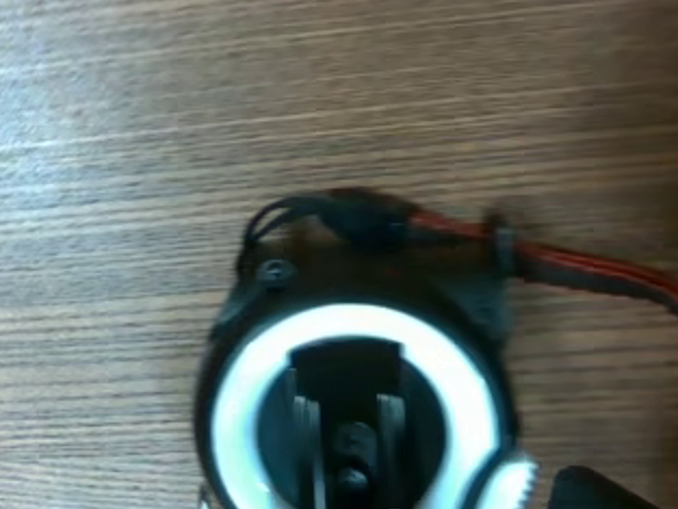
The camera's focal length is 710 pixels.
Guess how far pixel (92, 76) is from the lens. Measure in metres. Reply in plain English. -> In camera coordinates, pixel (92, 76) has a depth of 0.137 metres.
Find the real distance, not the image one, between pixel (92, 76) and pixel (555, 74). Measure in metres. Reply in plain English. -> The distance of pixel (92, 76) from pixel (555, 74) is about 0.090 metres.
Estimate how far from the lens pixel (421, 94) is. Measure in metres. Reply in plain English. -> The camera depth at pixel (421, 94) is 0.138 metres.
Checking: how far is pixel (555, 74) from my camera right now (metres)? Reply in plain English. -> The range from the camera to pixel (555, 74) is 0.138 metres.
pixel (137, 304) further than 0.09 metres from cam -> yep
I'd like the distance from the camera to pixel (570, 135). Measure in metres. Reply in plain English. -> From where the picture was taken, pixel (570, 135) is about 0.140 metres away.
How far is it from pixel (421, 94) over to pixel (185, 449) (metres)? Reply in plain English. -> Between pixel (421, 94) and pixel (185, 449), the distance is 0.089 metres.
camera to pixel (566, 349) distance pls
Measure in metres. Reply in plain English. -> Relative to the camera, pixel (566, 349) sits at a depth of 0.147 metres.
